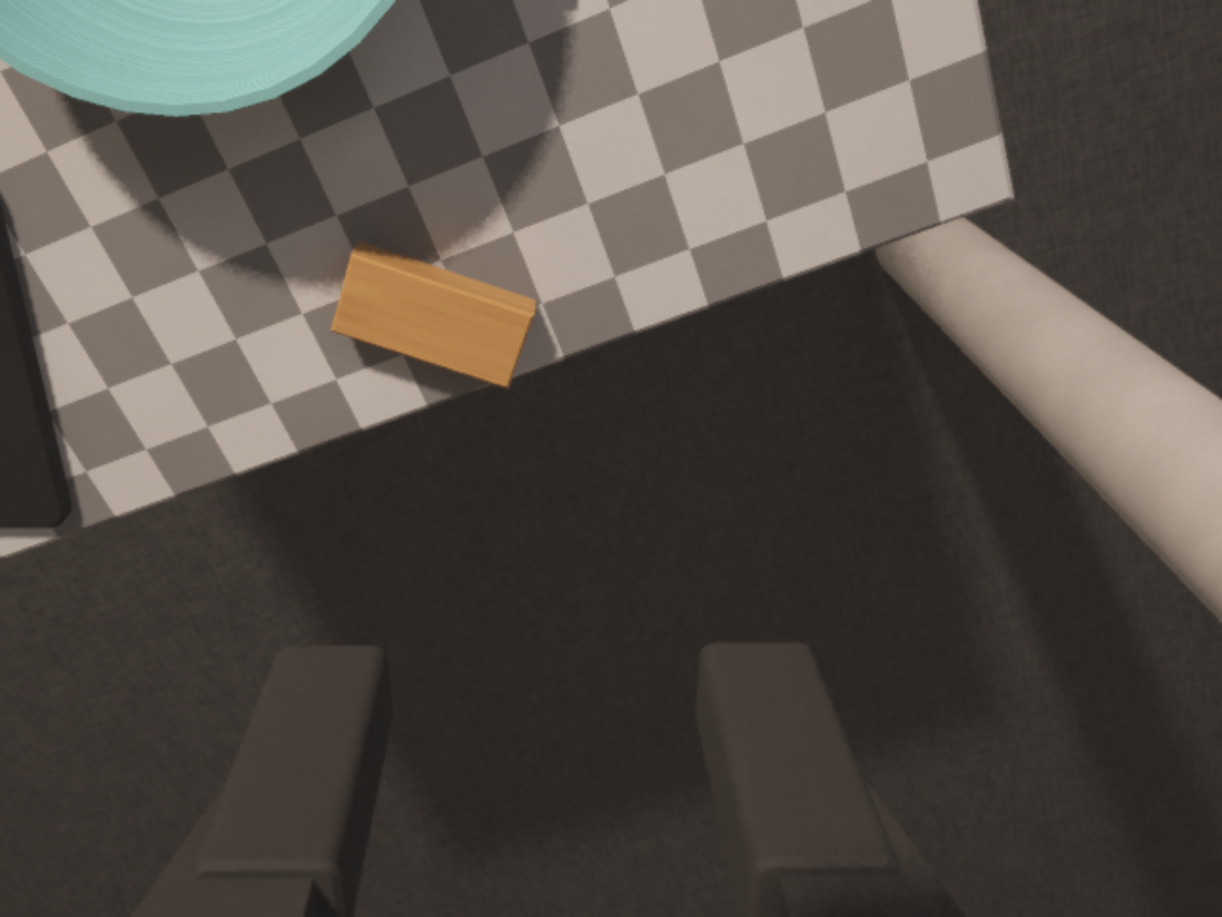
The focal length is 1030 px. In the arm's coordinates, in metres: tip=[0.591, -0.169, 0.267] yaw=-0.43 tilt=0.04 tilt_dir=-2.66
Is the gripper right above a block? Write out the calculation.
Block: at (432, 314)
Where the gripper would land: (561, 137)
Gap right in the image ≈ -0.046 m
Gap up in the image ≈ -0.056 m
Image right, in the arm's axes = (cos(yaw), sin(yaw)) = (cos(-0.43), sin(-0.43)) = (0.909, -0.417)
Image up, in the arm's axes = (-sin(yaw), cos(yaw)) = (0.417, 0.909)
Move = gap right * image right + gap up * image up = -0.046 * (0.909, -0.417) + (-0.056) * (0.417, 0.909) = (-0.065, -0.032) m
New position = tip + move = (0.591, -0.169) + (-0.065, -0.032) = (0.526, -0.201) m
Distance to move = sqrt((-0.065)^2 + (-0.032)^2) = 0.072 m
Lined up (within 0.02 m)? 0.072 >= 0.02, so no
